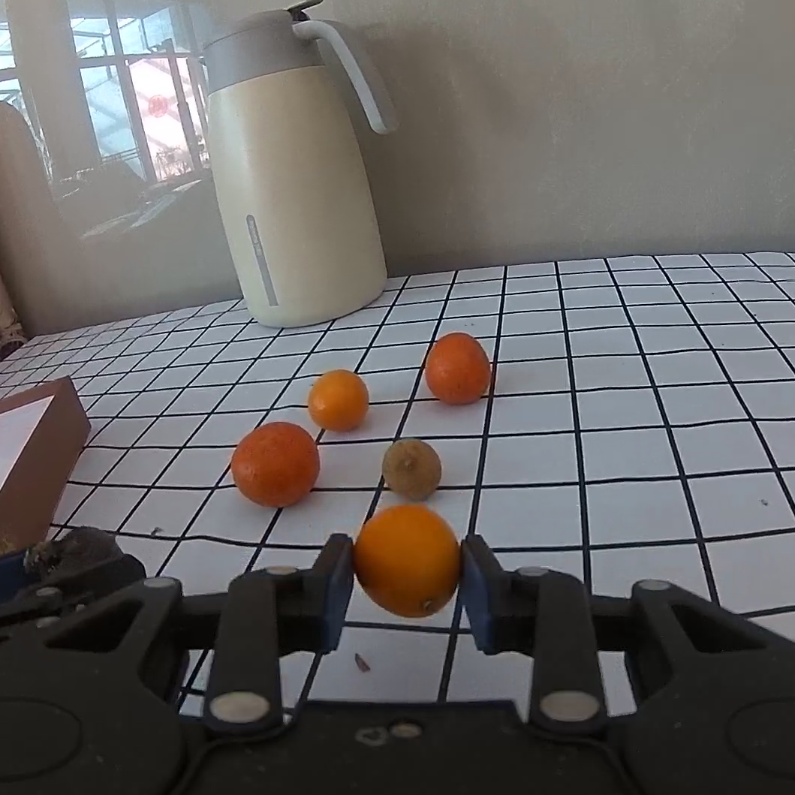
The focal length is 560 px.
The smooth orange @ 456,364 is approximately 3.5 centimeters in width.
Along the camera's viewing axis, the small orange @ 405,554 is 12.8 centimeters out.
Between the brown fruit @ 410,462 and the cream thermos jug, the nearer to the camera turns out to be the brown fruit.
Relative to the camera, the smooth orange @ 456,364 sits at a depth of 29.3 centimeters.
